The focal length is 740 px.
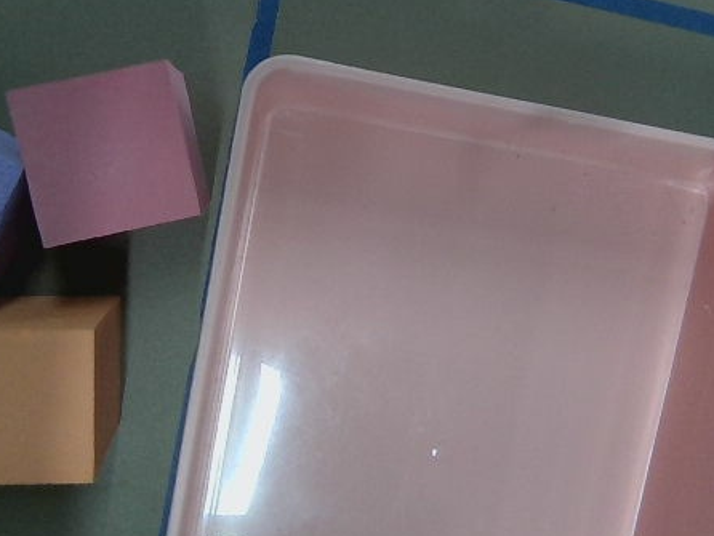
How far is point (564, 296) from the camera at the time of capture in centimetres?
36.7

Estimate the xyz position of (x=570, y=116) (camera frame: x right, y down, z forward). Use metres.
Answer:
(0.073, -0.052, 0.251)

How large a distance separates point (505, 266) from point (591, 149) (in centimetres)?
6.8

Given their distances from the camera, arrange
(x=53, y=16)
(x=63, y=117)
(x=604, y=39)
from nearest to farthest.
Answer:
(x=63, y=117) → (x=53, y=16) → (x=604, y=39)

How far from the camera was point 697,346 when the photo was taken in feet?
1.20

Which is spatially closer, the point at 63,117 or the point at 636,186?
the point at 63,117

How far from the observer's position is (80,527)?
355 mm

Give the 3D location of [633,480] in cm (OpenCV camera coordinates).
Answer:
(14.1, 10.9, 38.9)

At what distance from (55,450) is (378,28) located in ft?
0.74

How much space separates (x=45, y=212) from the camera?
0.27m

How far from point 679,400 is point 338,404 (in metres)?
0.17

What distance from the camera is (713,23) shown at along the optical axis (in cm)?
35.6

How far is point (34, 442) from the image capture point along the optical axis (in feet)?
0.94

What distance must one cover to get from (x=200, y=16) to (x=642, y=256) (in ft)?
0.79

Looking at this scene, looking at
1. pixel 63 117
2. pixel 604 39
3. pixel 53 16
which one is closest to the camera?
pixel 63 117

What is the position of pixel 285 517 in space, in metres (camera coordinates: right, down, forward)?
(-0.035, 0.121, 0.367)

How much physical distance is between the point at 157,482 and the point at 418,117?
21.1cm

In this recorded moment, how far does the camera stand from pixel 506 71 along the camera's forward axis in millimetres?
346

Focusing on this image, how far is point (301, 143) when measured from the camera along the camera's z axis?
337 mm

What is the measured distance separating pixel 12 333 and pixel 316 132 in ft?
0.51

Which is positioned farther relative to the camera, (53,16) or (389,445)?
(389,445)

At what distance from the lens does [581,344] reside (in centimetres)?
37.3

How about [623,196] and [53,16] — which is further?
[623,196]
